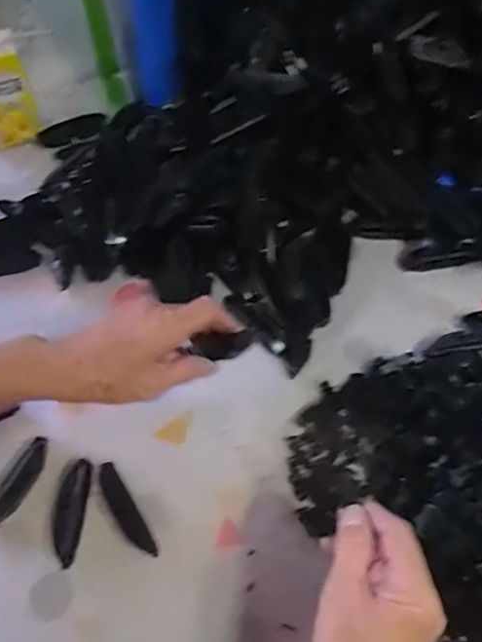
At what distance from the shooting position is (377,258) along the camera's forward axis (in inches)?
21.59

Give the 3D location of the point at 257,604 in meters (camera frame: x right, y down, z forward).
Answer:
(0.012, 0.208, 0.390)

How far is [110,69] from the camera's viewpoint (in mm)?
599

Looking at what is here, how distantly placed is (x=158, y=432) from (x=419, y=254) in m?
0.309

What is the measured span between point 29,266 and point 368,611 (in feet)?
1.379

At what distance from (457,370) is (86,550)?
0.337 meters

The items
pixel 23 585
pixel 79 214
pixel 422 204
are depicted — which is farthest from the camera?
pixel 422 204

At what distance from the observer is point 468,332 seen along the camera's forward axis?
50.7cm

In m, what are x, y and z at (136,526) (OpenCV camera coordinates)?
(-0.078, 0.154, 0.398)

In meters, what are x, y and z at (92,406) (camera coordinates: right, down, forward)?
(-0.127, 0.073, 0.455)

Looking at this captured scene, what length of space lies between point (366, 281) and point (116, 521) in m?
0.317

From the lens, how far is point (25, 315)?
1.704 feet

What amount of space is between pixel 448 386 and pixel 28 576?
364 mm

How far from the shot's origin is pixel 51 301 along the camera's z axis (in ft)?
1.698

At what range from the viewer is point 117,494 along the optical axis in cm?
40.8

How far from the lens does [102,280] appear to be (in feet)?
1.717

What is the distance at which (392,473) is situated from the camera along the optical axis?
0.433 metres

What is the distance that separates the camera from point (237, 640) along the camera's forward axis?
1.240 ft

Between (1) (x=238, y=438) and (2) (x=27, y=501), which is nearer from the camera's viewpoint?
(2) (x=27, y=501)

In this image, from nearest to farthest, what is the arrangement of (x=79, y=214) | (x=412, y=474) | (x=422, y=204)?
1. (x=412, y=474)
2. (x=79, y=214)
3. (x=422, y=204)

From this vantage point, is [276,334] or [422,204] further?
[422,204]

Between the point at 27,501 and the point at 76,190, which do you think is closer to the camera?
the point at 27,501

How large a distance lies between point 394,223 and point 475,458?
27.4 centimetres
